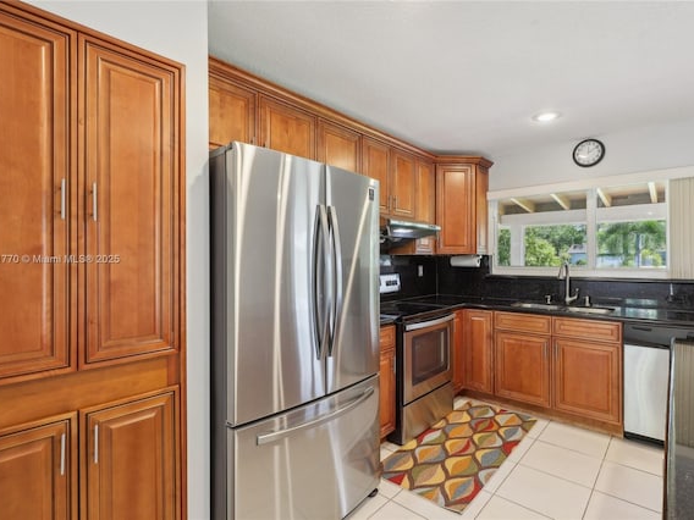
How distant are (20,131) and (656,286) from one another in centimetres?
405

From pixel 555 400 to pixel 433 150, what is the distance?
2.47 meters

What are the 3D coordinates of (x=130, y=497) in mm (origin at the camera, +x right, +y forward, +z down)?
(-769, 1331, 844)

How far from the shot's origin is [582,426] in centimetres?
288

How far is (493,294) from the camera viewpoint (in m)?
3.87

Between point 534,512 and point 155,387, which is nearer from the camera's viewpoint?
point 155,387

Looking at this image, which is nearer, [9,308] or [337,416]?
[9,308]

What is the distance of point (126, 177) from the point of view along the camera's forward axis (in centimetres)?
131

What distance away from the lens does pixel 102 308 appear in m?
1.26

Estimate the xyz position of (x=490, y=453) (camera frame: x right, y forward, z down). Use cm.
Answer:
(98, 252, 133)

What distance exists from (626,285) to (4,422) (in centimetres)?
399

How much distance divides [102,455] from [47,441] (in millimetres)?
175

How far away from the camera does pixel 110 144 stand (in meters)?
1.28

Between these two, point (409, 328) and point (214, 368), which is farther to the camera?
point (409, 328)

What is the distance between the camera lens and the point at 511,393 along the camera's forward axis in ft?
10.5

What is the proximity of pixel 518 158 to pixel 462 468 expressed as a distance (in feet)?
9.49

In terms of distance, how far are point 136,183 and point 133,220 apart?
0.43 ft

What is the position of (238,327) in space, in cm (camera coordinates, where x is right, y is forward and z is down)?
(-43, 149, 27)

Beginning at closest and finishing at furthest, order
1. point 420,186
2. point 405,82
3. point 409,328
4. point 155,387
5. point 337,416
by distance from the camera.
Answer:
1. point 155,387
2. point 337,416
3. point 405,82
4. point 409,328
5. point 420,186

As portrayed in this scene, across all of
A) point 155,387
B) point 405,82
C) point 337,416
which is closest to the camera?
point 155,387

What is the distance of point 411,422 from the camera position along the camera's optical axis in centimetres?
270

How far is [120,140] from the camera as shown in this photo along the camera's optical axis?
130 centimetres

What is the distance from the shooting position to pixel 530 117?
2.77 metres
